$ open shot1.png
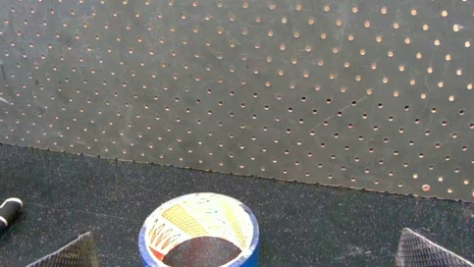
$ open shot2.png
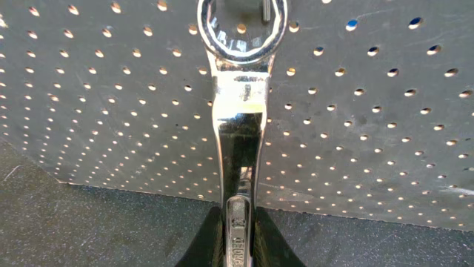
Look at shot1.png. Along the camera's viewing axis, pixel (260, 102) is 0.35m out.
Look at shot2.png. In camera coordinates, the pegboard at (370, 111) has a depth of 0.14m.
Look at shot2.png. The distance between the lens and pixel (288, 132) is 0.17m.
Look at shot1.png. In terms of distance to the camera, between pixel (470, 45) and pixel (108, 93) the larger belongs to pixel (108, 93).
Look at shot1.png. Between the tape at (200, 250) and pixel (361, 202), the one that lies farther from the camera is pixel (361, 202).
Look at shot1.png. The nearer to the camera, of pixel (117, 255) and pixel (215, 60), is pixel (117, 255).
